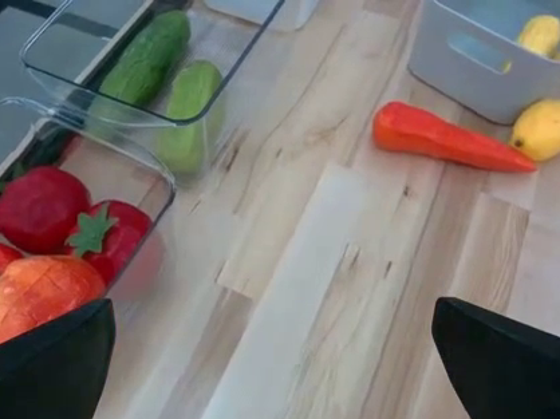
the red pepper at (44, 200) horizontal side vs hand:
Left
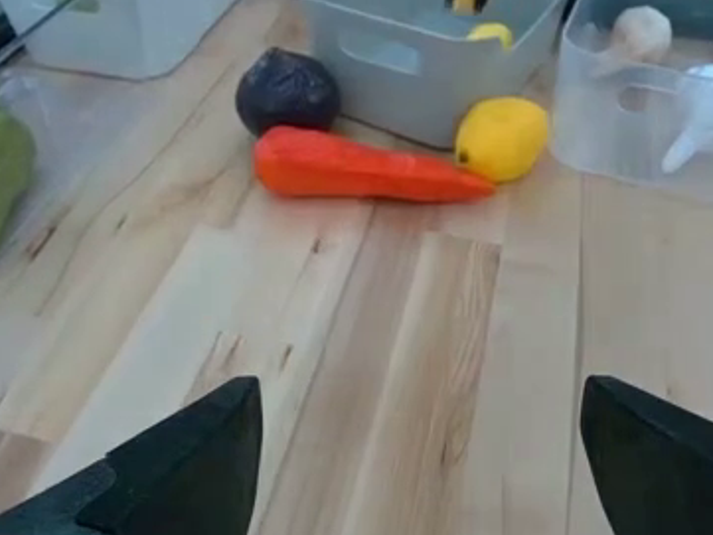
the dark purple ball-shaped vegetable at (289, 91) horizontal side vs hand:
Left
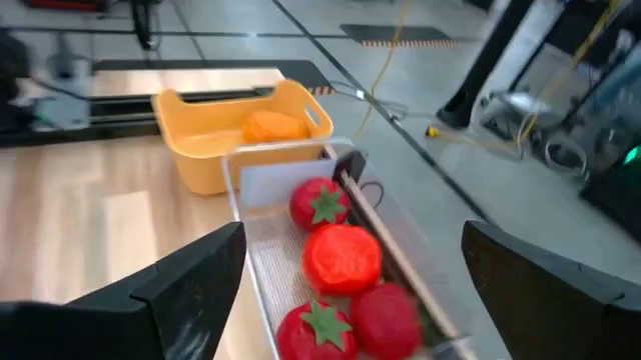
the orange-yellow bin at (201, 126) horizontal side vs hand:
Left
